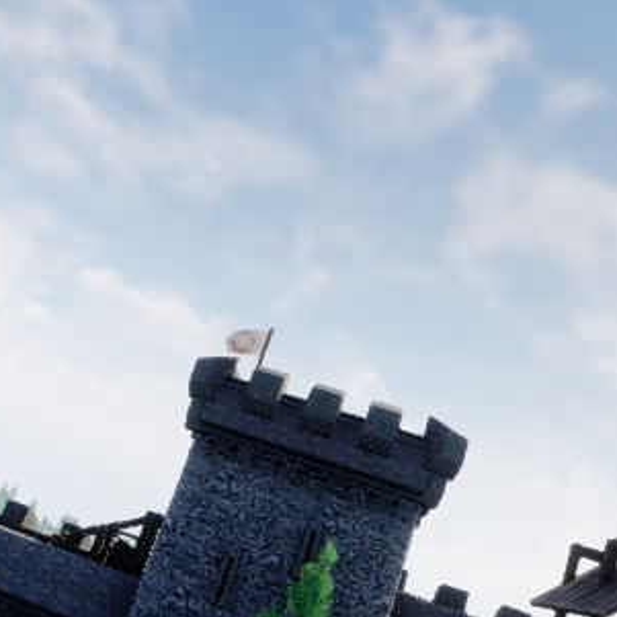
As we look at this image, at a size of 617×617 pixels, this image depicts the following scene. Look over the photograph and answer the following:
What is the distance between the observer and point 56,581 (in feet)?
92.4

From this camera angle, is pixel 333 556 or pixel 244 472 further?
pixel 244 472

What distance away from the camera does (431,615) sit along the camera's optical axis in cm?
2643

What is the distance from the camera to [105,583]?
2805 centimetres

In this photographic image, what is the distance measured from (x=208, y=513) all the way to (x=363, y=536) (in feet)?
21.2

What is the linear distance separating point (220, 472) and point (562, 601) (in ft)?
46.0

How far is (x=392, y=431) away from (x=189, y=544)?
31.2ft

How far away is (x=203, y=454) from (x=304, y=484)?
4.48 meters

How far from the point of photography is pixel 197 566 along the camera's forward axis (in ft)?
83.0

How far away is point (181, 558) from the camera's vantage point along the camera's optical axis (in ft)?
83.5

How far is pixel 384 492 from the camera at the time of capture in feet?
85.9

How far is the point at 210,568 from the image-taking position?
25.3 meters

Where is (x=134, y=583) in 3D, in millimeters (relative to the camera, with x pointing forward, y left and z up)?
(28018, 7993, -12815)

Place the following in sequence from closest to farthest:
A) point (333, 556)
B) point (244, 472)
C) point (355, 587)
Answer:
point (333, 556) → point (355, 587) → point (244, 472)

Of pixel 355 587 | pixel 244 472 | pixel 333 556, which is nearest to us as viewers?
pixel 333 556

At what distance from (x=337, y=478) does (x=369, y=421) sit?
277 centimetres

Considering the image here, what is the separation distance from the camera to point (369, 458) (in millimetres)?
26269

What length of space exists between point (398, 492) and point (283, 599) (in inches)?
246

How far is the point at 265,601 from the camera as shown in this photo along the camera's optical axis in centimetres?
2470

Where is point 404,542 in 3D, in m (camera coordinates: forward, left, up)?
(25.43, -3.79, -9.65)

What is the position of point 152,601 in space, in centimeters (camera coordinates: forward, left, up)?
(2485, 635, -1214)

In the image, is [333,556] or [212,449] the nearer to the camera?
[333,556]

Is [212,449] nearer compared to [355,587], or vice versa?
[355,587]
